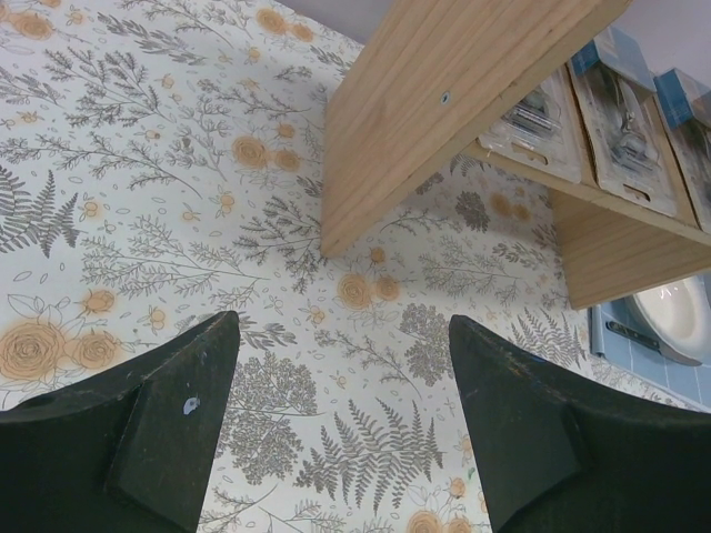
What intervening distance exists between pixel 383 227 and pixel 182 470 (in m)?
0.423

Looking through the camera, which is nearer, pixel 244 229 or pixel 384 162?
pixel 384 162

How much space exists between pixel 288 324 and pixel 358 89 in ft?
0.811

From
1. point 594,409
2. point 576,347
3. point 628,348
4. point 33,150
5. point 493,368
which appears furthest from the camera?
point 628,348

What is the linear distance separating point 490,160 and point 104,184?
31.9cm

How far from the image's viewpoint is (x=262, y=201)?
44.4cm

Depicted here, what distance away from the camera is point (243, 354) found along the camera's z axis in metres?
0.381

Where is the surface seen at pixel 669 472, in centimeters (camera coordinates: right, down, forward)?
(3.8, 2.4, 5.1)

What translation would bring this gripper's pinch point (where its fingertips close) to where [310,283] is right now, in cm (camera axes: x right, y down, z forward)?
(-3.5, -0.5, 28.7)

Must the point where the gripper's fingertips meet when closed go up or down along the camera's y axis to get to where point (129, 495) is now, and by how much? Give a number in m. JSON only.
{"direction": "down", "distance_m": 0.022}

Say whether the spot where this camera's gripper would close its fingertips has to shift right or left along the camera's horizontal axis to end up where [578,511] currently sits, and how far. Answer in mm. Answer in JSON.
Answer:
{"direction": "right", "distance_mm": 39}

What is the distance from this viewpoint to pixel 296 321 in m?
0.415

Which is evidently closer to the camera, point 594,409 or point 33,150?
point 594,409

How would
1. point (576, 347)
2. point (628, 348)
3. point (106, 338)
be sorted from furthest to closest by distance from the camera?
point (628, 348)
point (576, 347)
point (106, 338)

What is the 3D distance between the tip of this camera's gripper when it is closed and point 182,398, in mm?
62

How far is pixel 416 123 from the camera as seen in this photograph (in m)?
0.323

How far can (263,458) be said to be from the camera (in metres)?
0.359

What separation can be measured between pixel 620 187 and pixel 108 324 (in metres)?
0.421

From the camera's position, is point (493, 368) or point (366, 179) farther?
point (366, 179)

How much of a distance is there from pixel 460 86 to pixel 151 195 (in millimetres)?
279

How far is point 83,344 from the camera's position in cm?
32.9

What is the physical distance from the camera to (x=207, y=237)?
1.323 feet

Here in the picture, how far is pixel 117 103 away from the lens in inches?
16.06

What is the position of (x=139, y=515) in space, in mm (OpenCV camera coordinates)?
(-39, 46, 81)

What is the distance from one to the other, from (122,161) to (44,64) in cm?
11.2

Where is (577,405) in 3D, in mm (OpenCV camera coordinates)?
(39, 23, 72)

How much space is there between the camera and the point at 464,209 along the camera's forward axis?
1.899 feet
